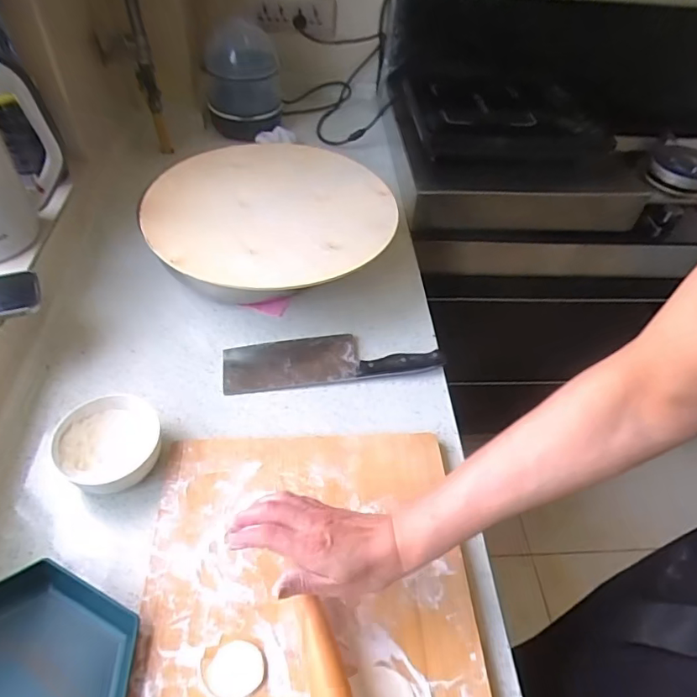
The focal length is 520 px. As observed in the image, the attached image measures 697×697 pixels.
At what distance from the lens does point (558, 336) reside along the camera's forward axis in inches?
46.09

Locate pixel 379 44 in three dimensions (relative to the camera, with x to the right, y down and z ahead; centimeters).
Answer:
(7.3, -71.9, 122.1)

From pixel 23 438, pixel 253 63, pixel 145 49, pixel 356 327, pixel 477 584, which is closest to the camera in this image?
pixel 477 584

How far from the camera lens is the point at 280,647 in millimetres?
459

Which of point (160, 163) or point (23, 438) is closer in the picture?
point (23, 438)

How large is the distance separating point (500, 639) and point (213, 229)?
0.592m

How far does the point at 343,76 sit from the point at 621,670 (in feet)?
4.130

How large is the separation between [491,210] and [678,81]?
0.717 m

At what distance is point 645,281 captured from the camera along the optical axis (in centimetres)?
105.1

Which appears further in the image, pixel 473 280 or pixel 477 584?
pixel 473 280

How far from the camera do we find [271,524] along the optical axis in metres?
0.431

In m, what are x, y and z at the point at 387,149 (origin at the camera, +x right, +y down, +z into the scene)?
(0.084, -0.427, 1.103)

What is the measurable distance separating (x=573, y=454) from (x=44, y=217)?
28.83 inches

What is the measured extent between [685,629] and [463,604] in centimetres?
19.5

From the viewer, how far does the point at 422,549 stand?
420mm

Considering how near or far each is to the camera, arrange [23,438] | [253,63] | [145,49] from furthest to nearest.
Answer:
[253,63] → [145,49] → [23,438]

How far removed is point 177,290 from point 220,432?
0.260 m

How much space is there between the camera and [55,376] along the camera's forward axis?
0.662m

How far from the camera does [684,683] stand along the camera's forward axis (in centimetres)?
34.3

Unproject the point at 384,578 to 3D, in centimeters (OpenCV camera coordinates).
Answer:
(2.9, 18.9, 42.3)

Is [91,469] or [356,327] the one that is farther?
[356,327]

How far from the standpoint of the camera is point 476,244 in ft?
3.060

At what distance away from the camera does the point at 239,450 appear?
59.0 cm
